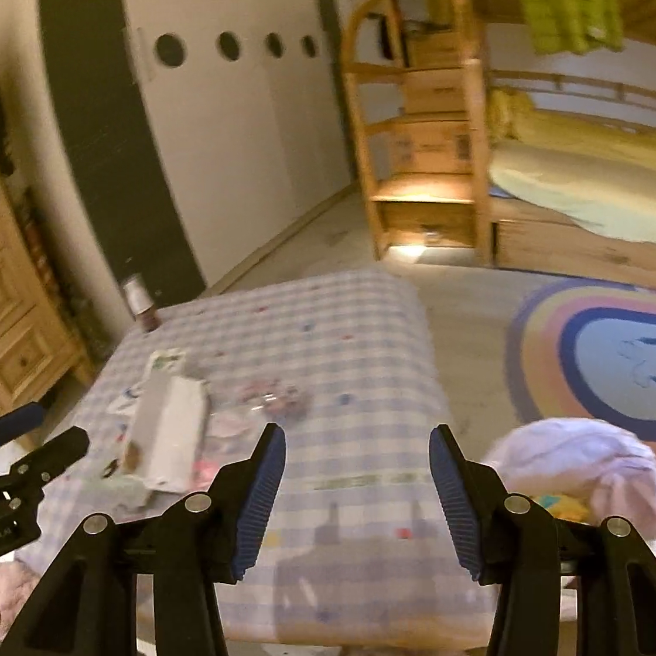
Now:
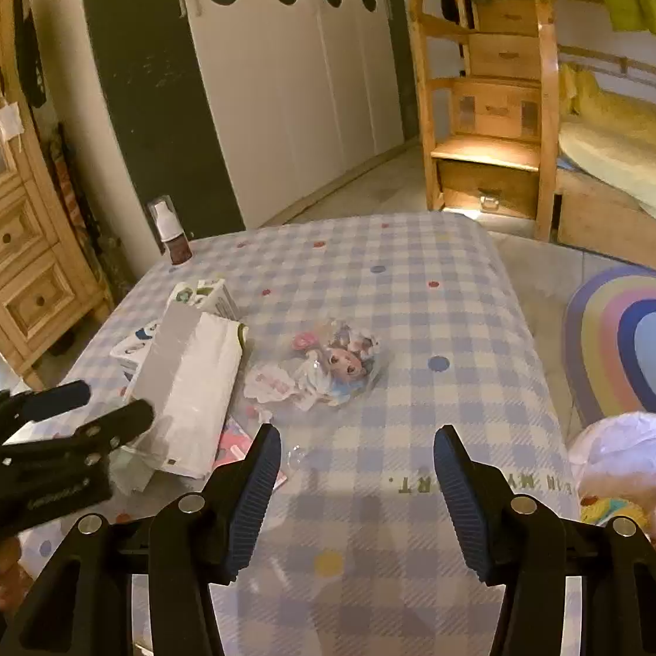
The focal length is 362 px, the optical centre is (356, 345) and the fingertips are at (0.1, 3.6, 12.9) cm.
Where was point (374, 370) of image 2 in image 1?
[297, 409]
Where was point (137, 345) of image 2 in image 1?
[128, 403]
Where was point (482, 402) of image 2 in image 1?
[377, 425]
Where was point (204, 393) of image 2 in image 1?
[181, 434]
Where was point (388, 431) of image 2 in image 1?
[307, 451]
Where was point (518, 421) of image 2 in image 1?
[403, 436]
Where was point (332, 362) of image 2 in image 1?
[269, 405]
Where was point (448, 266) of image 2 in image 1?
[361, 320]
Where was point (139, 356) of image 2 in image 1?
[130, 411]
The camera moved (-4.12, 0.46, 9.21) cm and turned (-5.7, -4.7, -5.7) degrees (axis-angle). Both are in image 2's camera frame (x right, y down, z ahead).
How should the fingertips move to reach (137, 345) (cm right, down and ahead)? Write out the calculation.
Same point in image 1: (128, 403)
Lens distortion: too large to triangulate
Depth ~ 24.6 cm
Right of the camera ~ -17.2 cm
Down from the camera ~ 0.1 cm
Offset = (right, down, depth) - fingertips = (-17.2, 0.1, 24.6) - (0.1, 3.6, 12.9) = (-17.3, -3.5, 11.7) cm
Between the fingers? no
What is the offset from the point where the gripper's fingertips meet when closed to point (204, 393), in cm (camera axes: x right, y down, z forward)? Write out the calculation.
Same point in image 1: (181, 434)
Lens distortion: too large to triangulate
Depth ~ 22.5 cm
Right of the camera ~ -10.1 cm
Down from the camera ~ 3.3 cm
Offset = (right, down, depth) - fingertips = (-10.1, 3.3, 22.5) - (0.1, 3.6, 12.9) = (-10.2, -0.3, 9.6) cm
Between the fingers? no
